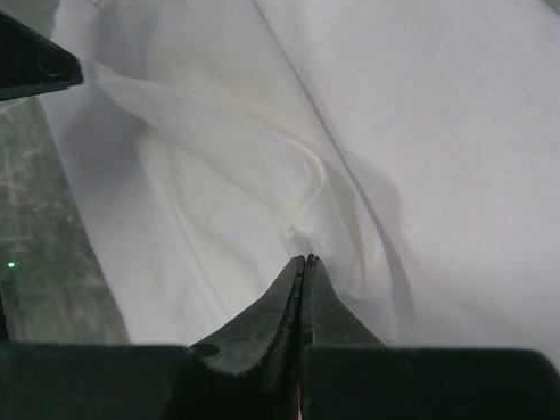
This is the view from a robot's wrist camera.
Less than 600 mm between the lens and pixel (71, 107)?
Yes
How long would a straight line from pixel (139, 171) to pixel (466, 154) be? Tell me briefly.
roughly 177 mm
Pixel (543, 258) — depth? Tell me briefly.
Depth: 138 mm.
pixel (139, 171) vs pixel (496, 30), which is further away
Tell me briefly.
I'd go with pixel (139, 171).
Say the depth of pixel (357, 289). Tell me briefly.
That's 167 mm.
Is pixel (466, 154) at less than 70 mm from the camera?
No
